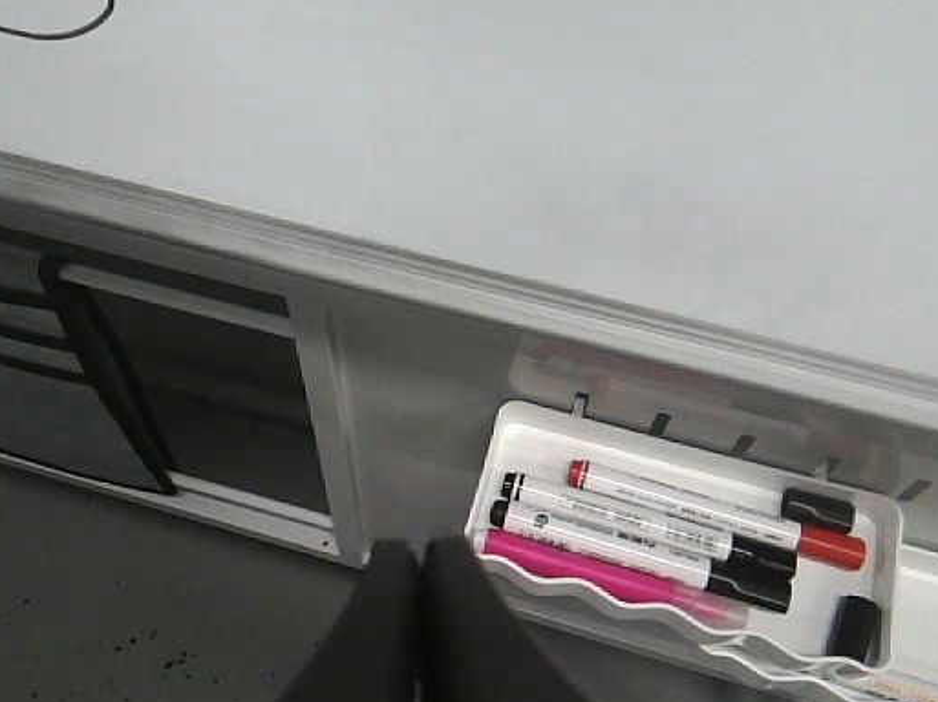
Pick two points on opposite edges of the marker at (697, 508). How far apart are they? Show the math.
Physical size ≈ 14.1 cm
Edges: (568, 471), (863, 556)
Size in pixels = sqrt((863 - 568)^2 + (556 - 471)^2) = 307 px
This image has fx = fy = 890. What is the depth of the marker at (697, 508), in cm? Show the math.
Distance from the camera = focal length * physical size / size in pixels = 890 * 14.1 / 307 = 40.9 cm
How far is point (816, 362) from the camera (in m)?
0.314
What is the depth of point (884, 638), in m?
0.403
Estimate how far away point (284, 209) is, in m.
0.340
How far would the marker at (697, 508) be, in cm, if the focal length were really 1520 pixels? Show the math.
Distance from the camera = focal length * physical size / size in pixels = 1520 * 14.1 / 307 = 69.8 cm
